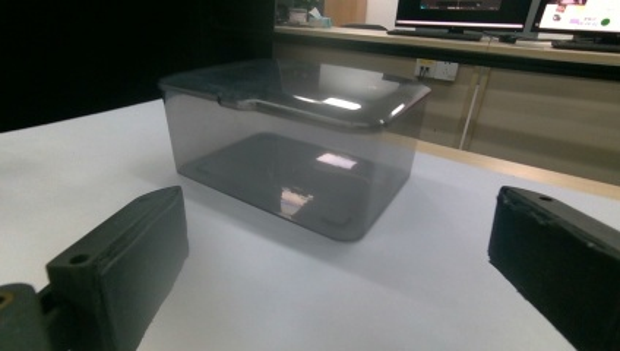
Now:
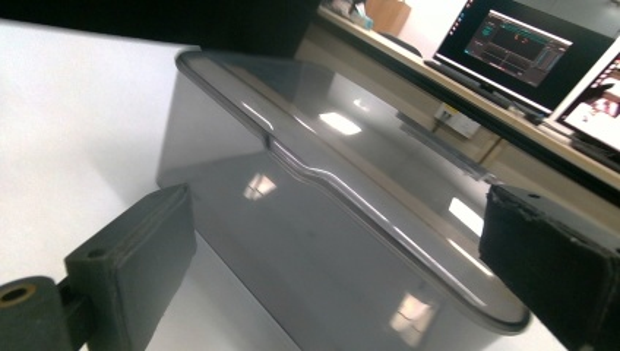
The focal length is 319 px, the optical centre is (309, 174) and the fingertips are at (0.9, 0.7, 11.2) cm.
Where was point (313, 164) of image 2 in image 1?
[247, 100]
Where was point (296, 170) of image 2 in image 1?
[241, 110]
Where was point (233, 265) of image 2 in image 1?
[243, 198]
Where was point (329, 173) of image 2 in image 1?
[255, 99]
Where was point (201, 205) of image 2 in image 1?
[212, 177]
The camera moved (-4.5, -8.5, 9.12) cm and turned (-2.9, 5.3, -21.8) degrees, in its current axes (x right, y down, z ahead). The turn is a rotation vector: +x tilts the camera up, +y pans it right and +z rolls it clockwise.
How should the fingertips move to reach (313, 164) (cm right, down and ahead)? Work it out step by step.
Same point in image 1: (247, 100)
Lens distortion: small
Without the rotation = (247, 100) rotated by (2.9, -5.3, 21.8) degrees = (252, 58)
Disparity in y = 58 - 164 = -106 px
Pixels from centre = 58 - 174 = -116 px
Depth = (focal length * move down - pixels from centre * move ahead) / disparity = (319 * (-8.5) - (-116) * 9.12) / (-106) = (-2711.5 - (-1057.92)) / (-106) = -1653.58 / (-106) = 15.6 cm
Right of the camera = (x - centre x) * depth / focal length = (313 - 309) * 15.6 / 319 = 0.2 cm
Down from the camera = (y - centre y) * depth / focal length = (164 - 174) * 15.6 / 319 = -0.5 cm
Offset = (right, down, depth) - fingertips = (0.2, -0.5, 15.6) - (0.9, 0.7, 11.2) = (-0.7, -1.2, 4.4) cm
Is that point where the fingertips would close? no
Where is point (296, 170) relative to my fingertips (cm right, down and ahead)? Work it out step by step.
Same point in image 1: (241, 110)
Lens distortion: small
Without the rotation = (241, 110) rotated by (2.9, -5.3, 21.8) degrees = (242, 65)
Disparity in y = 65 - 170 = -105 px
Pixels from centre = 65 - 174 = -109 px
Depth = (focal length * move down - pixels from centre * move ahead) / disparity = (319 * (-8.5) - (-109) * 9.12) / (-105) = (-2711.5 - (-994.08)) / (-105) = -1717.42 / (-105) = 16.4 cm
Right of the camera = (x - centre x) * depth / focal length = (296 - 309) * 16.4 / 319 = -0.7 cm
Down from the camera = (y - centre y) * depth / focal length = (170 - 174) * 16.4 / 319 = -0.2 cm
Offset = (right, down, depth) - fingertips = (-0.7, -0.2, 16.4) - (0.9, 0.7, 11.2) = (-1.6, -0.9, 5.2) cm
Is that point where the fingertips would close? no
